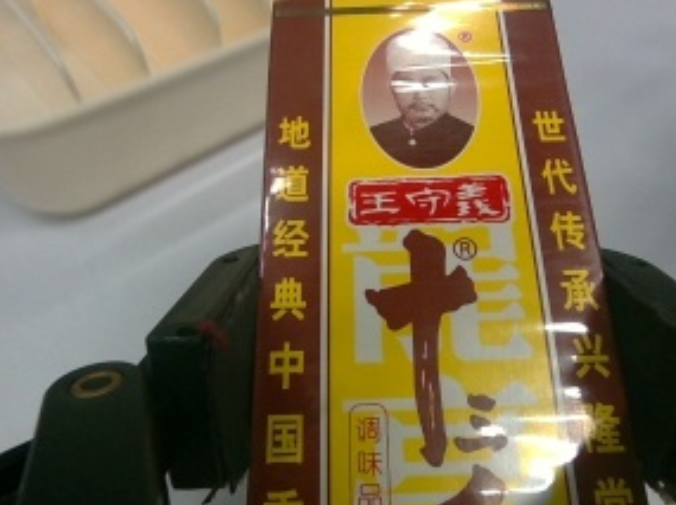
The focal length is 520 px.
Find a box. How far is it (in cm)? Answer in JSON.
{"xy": [444, 439], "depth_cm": 7.0}
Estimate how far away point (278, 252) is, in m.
0.08
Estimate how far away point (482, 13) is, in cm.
9.7
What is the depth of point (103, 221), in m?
0.20
